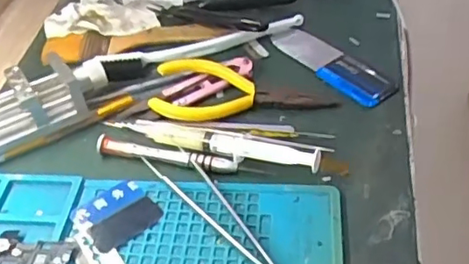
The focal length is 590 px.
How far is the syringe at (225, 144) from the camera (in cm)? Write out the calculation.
Edge pixels: (106, 122), (320, 162)
Real size parallel to the image plane ≈ 14.0 cm
Size in pixels = √((320 − 106)² + (162 − 122)²) = 218 px
Depth = focal length × real size ÷ size in pixels = 590 × 14.0 ÷ 218 = 37.9 cm
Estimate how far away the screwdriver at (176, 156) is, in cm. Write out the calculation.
Edge pixels: (96, 144), (240, 166)
Real size parallel to the image plane ≈ 9.3 cm
Size in pixels = √((240 − 96)² + (166 − 144)²) = 146 px
Depth = focal length × real size ÷ size in pixels = 590 × 9.3 ÷ 146 = 37.6 cm
